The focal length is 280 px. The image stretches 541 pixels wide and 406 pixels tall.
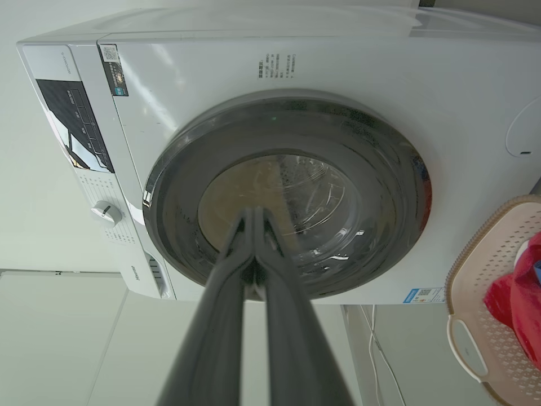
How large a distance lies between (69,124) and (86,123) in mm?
33

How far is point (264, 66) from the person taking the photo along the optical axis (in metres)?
0.36

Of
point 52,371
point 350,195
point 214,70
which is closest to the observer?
point 214,70

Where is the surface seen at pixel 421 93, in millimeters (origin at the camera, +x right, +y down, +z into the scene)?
(206, -150, 393)

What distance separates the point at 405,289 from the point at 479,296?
0.17 meters

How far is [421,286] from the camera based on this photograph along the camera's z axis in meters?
0.70

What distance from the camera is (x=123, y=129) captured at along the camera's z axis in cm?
40.8

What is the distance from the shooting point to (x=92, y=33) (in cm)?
36.1

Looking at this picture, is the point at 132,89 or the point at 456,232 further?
the point at 456,232

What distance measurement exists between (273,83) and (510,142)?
386mm

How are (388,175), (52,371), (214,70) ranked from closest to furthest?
(214,70)
(388,175)
(52,371)

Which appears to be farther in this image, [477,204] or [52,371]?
[52,371]

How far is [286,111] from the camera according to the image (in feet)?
1.14

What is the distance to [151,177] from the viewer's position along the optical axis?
40.8 centimetres

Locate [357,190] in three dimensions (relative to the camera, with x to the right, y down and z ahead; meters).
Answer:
(0.146, -0.022, 0.484)

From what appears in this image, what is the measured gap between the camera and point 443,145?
1.469 feet

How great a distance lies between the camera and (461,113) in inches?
16.40

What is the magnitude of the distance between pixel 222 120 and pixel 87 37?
0.21 meters

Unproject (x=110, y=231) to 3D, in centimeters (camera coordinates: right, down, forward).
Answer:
(-33.5, 5.9, 56.0)

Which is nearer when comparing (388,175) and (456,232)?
(388,175)

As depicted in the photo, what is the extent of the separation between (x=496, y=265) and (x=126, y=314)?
1237 mm

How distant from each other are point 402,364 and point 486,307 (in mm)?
639

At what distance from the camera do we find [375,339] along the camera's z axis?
1.28m
